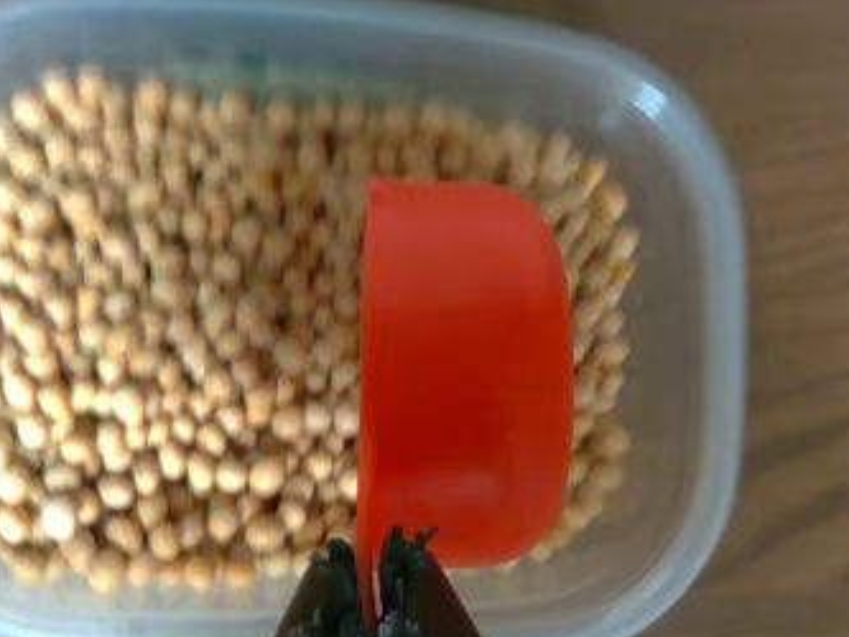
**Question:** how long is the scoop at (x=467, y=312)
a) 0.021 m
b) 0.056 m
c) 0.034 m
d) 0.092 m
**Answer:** b) 0.056 m

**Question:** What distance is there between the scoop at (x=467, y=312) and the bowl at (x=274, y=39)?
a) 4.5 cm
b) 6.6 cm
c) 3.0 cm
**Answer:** b) 6.6 cm

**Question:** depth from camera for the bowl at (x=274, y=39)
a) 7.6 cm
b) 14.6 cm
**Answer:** b) 14.6 cm

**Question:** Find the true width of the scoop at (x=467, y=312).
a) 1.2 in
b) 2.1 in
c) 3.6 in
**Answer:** a) 1.2 in

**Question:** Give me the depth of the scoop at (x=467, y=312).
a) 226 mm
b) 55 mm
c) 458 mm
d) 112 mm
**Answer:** d) 112 mm

